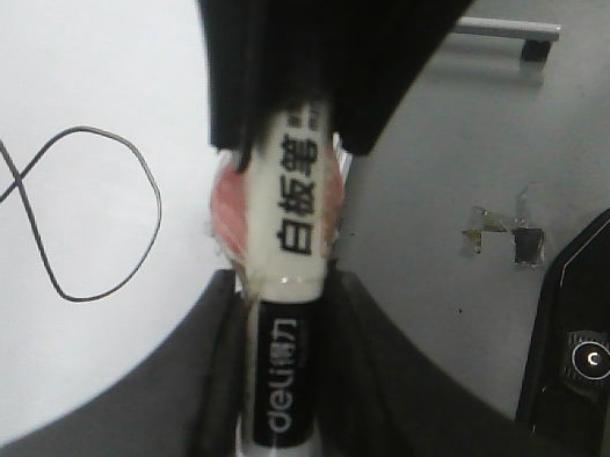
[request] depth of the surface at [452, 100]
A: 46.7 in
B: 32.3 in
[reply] A
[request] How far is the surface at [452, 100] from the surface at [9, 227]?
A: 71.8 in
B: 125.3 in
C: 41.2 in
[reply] C
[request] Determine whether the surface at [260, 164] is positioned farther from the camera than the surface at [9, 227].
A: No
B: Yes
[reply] A
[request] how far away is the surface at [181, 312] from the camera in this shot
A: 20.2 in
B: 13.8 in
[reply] B
